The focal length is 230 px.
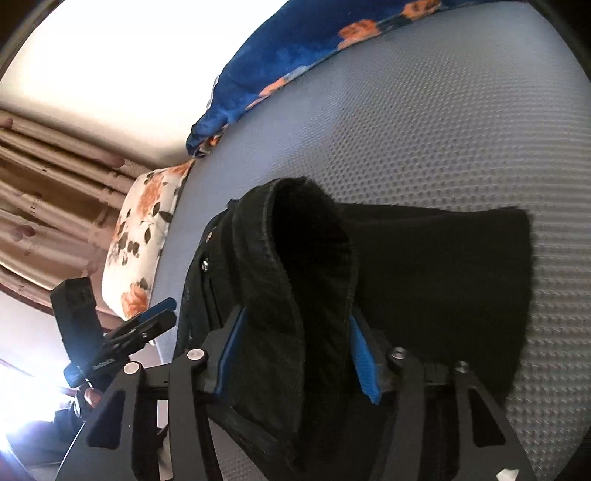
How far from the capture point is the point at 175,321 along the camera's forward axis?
0.663ft

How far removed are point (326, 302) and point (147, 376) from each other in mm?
97

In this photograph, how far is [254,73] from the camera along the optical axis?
297 mm

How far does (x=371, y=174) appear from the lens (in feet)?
0.482

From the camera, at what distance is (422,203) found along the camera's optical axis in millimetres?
114

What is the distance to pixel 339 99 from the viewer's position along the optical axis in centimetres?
20.1

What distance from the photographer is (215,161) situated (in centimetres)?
48.0

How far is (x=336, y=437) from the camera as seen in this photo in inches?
3.81

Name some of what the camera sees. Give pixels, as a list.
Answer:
- curtains (48, 192)

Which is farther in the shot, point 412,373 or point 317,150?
point 317,150

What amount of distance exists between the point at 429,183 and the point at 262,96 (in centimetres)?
37.2

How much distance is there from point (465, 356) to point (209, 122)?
59.4 centimetres

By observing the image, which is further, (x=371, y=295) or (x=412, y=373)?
(x=371, y=295)

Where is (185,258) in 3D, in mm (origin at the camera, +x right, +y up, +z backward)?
(-218, -15, -422)

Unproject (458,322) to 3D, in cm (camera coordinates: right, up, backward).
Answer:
(7.5, -3.2, -8.1)

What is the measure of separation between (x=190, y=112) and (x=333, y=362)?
74.3cm

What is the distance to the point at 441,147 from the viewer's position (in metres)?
0.109

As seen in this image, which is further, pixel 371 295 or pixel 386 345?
pixel 371 295
